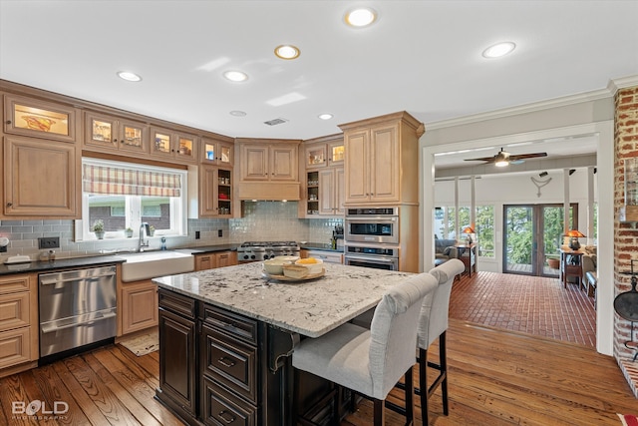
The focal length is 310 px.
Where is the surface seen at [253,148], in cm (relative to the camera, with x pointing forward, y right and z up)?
(469, -100, 99)

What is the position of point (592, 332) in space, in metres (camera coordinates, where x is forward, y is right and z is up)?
(3.50, 3.13, -1.37)

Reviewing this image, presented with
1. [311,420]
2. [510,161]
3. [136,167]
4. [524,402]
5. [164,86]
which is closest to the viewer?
[311,420]

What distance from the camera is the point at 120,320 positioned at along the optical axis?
3207mm

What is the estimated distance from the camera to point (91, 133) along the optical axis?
128 inches

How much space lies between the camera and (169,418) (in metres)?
2.07

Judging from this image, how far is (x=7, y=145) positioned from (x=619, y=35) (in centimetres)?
483

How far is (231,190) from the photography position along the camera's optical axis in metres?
4.73

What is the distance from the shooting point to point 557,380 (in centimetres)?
253

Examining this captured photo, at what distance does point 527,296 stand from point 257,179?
4.94 metres

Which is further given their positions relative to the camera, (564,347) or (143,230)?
(143,230)

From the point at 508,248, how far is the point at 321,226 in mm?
5987

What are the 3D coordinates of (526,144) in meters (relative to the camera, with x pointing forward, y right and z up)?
(3.33, 2.26, 0.75)

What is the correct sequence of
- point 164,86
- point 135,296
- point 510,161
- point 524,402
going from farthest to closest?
point 510,161 → point 135,296 → point 164,86 → point 524,402

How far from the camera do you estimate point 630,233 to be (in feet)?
8.81

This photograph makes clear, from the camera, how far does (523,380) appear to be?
253cm

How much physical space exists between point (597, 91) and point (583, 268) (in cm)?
390

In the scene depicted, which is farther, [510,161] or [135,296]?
[510,161]

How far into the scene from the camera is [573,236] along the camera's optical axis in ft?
19.7

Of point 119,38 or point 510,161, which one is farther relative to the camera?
point 510,161

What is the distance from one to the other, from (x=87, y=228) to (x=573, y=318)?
20.3 ft

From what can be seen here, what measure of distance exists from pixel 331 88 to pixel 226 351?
2.31 meters

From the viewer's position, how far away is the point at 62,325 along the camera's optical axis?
285 centimetres
